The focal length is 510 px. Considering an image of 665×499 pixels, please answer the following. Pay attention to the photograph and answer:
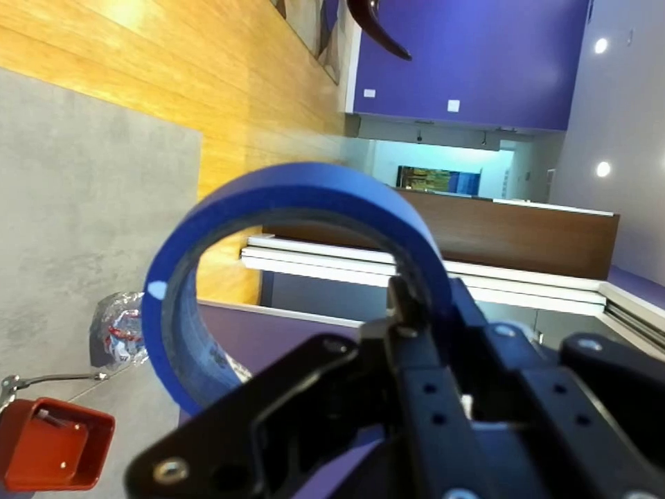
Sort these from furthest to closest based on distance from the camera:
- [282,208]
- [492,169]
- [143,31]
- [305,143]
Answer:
[492,169] > [305,143] > [143,31] > [282,208]

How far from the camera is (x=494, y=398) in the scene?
112mm

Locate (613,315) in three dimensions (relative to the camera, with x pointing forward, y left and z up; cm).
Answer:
(258.7, -143.2, -33.8)

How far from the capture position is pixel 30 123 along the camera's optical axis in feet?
1.012

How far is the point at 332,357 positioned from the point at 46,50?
150.6 centimetres

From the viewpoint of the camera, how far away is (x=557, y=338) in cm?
313.8

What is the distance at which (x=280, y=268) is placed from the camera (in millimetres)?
2970

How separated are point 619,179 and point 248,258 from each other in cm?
264.3

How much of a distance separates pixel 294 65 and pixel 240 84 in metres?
1.008

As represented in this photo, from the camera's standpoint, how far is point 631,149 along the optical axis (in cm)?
347.9

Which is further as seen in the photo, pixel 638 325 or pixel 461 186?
pixel 461 186

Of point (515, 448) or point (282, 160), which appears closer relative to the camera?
point (515, 448)

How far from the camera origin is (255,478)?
0.279ft

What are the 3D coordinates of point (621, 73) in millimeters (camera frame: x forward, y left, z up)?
(3813, -2167, 1322)

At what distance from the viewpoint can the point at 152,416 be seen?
0.514m

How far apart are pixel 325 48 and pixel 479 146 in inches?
90.12

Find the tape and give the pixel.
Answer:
(303, 183)

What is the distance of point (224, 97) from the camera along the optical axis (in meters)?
2.412
